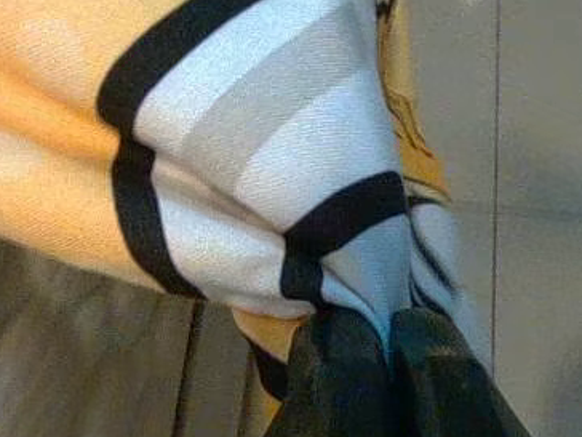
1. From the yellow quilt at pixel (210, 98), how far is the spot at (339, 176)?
roughly 1.9 centimeters
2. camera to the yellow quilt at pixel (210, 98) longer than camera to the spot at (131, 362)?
no
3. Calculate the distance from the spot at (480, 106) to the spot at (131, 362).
roughly 57.3 centimeters
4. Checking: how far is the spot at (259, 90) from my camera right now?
roughly 8.3 centimeters
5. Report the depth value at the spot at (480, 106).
roughly 75.7 centimeters
